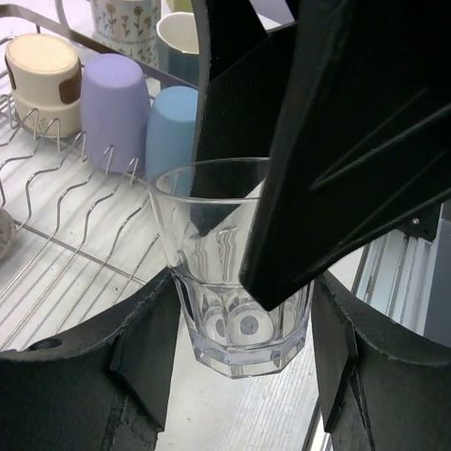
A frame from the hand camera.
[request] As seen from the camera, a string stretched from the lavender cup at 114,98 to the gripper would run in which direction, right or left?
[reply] Right
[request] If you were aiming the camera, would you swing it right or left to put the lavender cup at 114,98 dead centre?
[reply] Left
